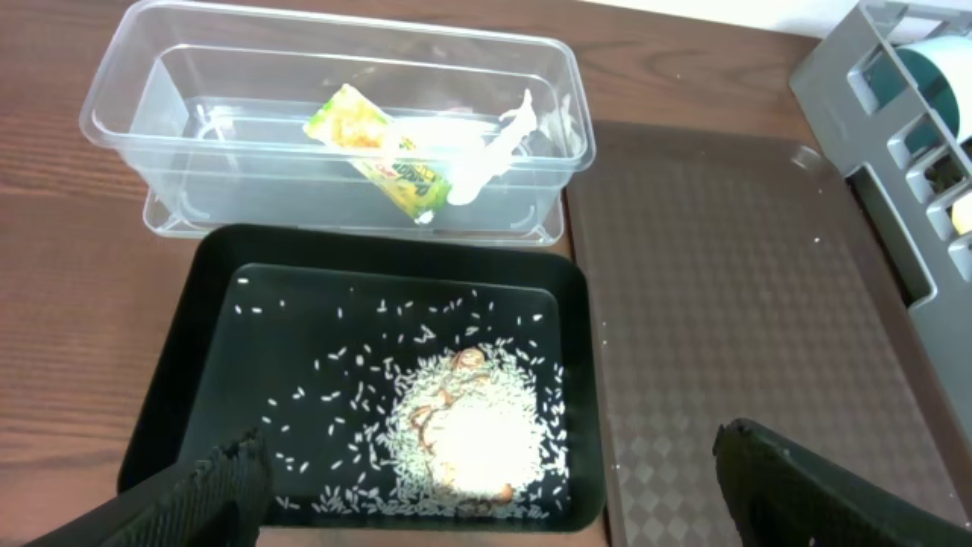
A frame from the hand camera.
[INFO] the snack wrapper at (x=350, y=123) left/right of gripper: Left.
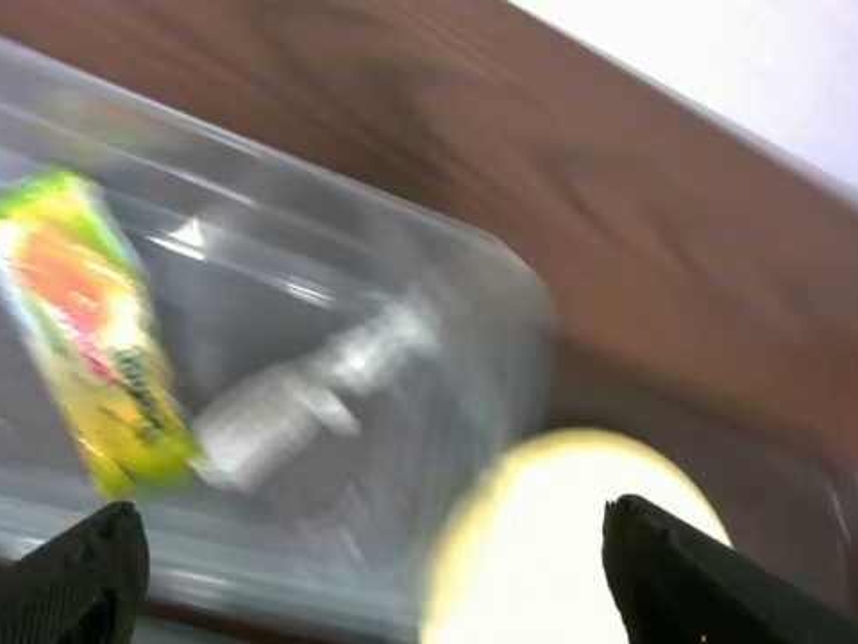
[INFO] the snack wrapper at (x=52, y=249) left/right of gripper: Left.
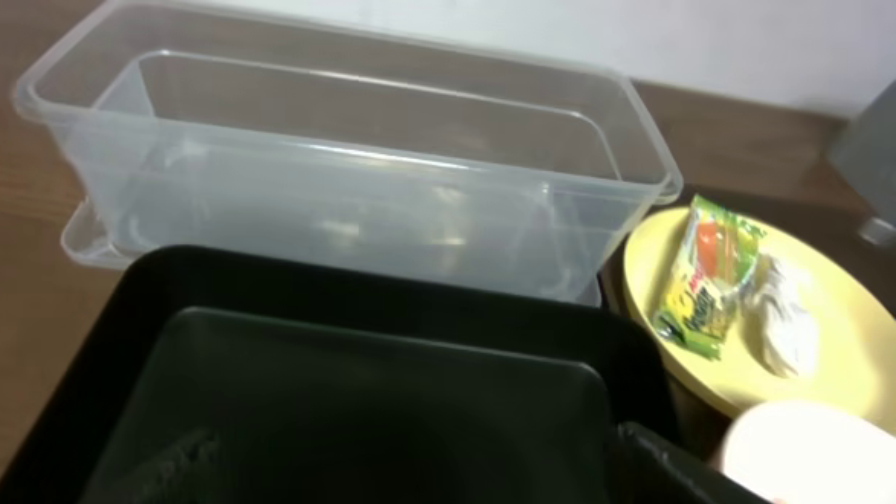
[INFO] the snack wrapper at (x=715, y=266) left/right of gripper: Right.
